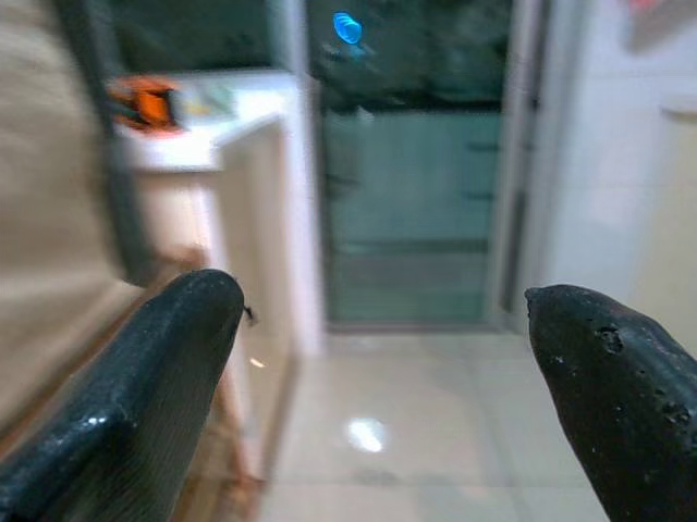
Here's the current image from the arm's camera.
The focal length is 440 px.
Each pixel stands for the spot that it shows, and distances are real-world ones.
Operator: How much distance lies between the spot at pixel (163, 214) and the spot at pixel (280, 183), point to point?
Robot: The spot at pixel (163, 214) and the spot at pixel (280, 183) sit about 416 millimeters from each other.
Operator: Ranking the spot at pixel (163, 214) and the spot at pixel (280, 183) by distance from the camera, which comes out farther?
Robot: Between the spot at pixel (163, 214) and the spot at pixel (280, 183), the more distant from the lens is the spot at pixel (280, 183).
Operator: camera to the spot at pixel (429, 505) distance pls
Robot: The distance between the lens and the spot at pixel (429, 505) is 873 millimeters.
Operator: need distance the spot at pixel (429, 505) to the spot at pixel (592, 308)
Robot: Measured in 3D, the distance from the spot at pixel (429, 505) to the spot at pixel (592, 308) is 942 millimeters.
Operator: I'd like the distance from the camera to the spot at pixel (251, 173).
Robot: Measured from the camera, the spot at pixel (251, 173) is 866 millimeters away.
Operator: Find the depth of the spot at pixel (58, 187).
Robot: The depth of the spot at pixel (58, 187) is 405 millimeters.
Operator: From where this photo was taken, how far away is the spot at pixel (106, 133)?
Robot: The z-distance from the camera to the spot at pixel (106, 133) is 474 millimeters.
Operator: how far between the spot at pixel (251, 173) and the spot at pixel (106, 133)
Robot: A string stretched from the spot at pixel (251, 173) to the spot at pixel (106, 133) would measure 399 millimeters.
